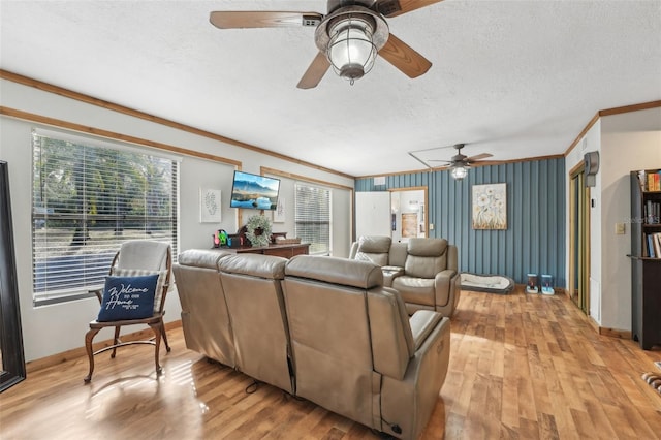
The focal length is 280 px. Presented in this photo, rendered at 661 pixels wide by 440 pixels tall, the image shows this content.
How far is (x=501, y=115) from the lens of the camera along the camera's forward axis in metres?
3.24

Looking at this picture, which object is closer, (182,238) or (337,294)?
(337,294)

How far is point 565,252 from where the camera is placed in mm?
5020

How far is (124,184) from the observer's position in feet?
10.0

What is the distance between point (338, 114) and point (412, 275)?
8.22 feet

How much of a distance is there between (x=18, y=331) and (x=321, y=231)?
15.6 ft

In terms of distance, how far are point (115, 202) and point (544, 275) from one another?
6.61 meters

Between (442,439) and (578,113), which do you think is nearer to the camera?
(442,439)

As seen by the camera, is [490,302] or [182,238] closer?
[182,238]

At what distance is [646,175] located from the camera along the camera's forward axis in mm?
2795

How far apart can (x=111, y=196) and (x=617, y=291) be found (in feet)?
17.9

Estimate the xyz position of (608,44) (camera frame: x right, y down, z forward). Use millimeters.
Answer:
(1907, -1199, 1948)

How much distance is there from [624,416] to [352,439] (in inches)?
68.7

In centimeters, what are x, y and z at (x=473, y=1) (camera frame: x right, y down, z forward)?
(79, -121, 158)

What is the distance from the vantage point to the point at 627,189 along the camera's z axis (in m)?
3.02

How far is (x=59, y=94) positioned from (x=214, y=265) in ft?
7.33

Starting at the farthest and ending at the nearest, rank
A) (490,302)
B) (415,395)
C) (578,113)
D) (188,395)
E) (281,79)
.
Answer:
(490,302)
(578,113)
(281,79)
(188,395)
(415,395)

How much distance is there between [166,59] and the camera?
214cm

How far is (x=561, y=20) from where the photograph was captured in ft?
5.61

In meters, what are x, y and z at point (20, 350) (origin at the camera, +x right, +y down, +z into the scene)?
(-2.34, 0.99, 2.15)

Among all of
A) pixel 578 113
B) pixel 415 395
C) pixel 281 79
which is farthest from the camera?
pixel 578 113

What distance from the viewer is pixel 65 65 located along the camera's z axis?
2230 mm

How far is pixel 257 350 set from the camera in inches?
78.3
